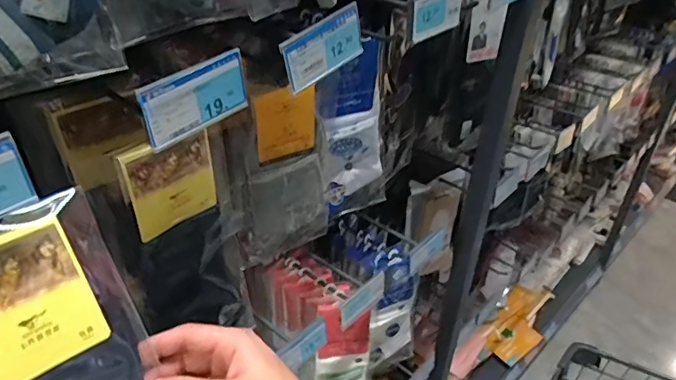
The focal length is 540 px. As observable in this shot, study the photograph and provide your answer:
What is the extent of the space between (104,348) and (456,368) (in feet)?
4.34

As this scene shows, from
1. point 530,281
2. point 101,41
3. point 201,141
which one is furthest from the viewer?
point 530,281

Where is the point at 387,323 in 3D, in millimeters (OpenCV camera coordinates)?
(80, 216, 869)

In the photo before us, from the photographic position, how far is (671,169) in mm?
2339

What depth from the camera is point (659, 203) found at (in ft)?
7.37

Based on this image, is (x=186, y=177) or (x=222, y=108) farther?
(x=186, y=177)

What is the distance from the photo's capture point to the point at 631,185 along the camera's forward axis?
6.666 feet

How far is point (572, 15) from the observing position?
3.364ft

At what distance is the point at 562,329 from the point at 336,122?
155.5 cm

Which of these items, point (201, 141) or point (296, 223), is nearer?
point (201, 141)

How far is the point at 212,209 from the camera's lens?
0.49 meters

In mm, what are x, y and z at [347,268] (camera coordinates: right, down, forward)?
(15, 118, 810)

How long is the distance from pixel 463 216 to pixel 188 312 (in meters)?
0.52

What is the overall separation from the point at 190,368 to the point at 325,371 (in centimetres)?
41.8

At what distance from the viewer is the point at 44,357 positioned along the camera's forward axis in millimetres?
333

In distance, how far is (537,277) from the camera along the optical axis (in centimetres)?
185.7

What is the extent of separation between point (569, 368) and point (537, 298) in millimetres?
794

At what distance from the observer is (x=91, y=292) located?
0.35 m

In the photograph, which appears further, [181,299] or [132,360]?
[181,299]

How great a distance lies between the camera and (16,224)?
1.094ft

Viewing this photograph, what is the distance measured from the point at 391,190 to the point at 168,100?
0.84m

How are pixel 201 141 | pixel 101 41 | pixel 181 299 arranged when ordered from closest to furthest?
pixel 101 41
pixel 201 141
pixel 181 299

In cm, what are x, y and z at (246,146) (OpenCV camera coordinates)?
(-8.8, -4.2, 51.6)
